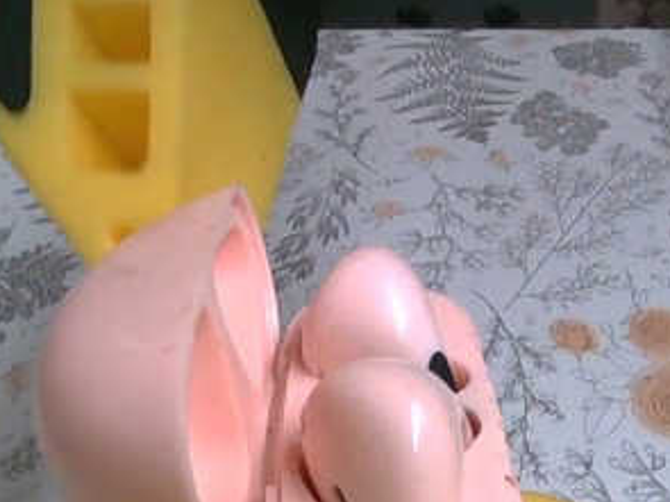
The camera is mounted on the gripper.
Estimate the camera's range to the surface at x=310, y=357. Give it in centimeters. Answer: 8.8 centimeters
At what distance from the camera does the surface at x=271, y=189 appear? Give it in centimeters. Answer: 14.0 centimeters
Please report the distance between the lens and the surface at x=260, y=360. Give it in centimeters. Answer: 8.5 centimeters
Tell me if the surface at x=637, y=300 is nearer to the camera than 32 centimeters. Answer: nope
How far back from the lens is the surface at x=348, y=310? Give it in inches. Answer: 3.4 inches
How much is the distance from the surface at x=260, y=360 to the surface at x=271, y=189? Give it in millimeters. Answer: 58 millimeters
